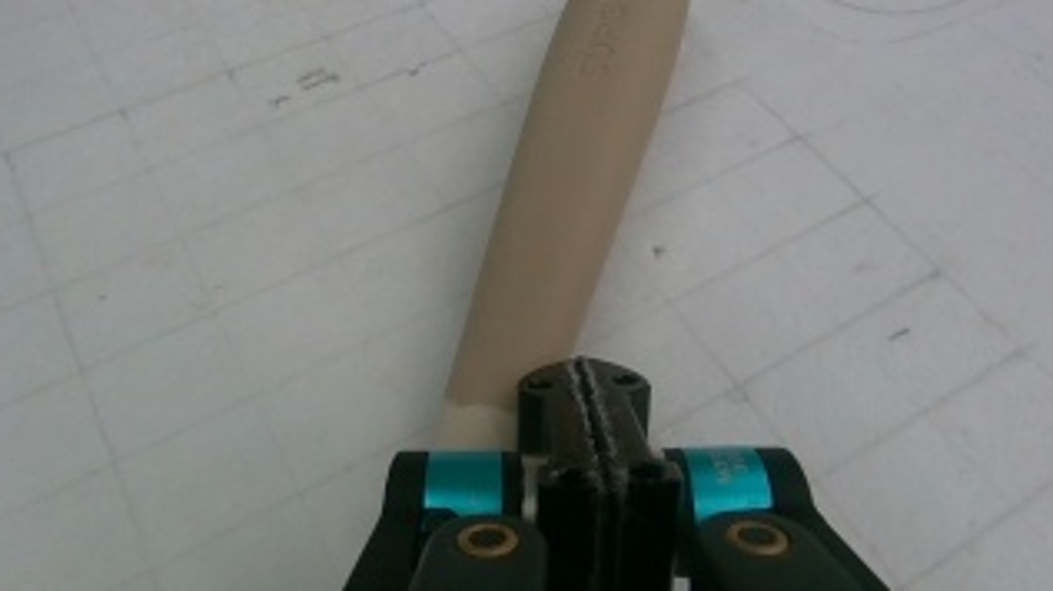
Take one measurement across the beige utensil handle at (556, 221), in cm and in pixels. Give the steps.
True span ≈ 1.8 cm
Endpoints: (504, 204), (608, 238)
Span in the image = sqrt((608 - 504)^2 + (238 - 204)^2) = 109 px
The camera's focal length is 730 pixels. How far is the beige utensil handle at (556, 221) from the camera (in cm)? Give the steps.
Distance = focal length * true span / span in the image = 730 * 1.8 / 109 = 12.1 cm
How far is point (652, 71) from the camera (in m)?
0.126
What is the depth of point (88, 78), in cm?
15.6
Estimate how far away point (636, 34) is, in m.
0.126
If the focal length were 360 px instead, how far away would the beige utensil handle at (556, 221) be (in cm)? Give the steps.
Distance = focal length * true span / span in the image = 360 * 1.8 / 109 = 5.9 cm
